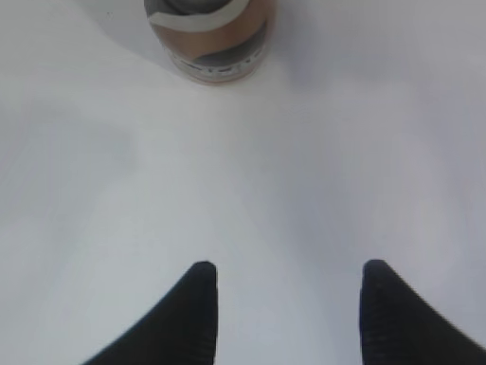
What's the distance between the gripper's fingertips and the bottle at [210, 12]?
Roughly 104 mm.

